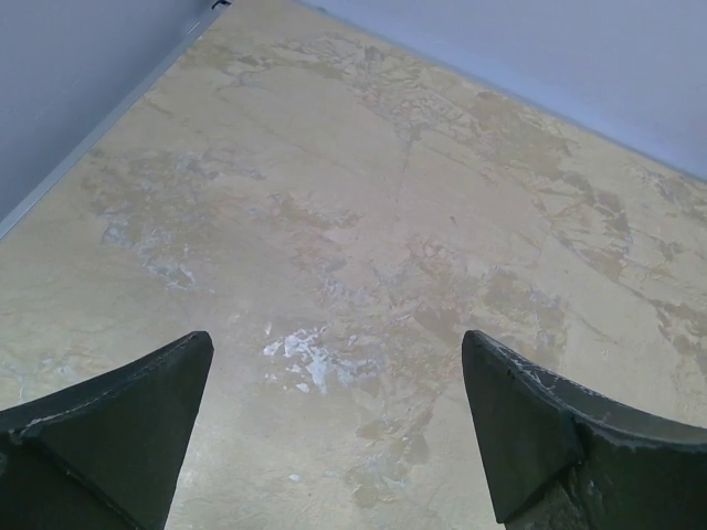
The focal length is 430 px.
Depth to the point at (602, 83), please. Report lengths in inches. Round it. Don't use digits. eighteen inches
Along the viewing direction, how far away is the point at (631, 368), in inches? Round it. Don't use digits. thirteen inches
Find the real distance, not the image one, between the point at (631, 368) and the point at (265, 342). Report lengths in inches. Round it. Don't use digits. eleven inches
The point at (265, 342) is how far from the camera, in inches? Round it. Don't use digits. eleven inches
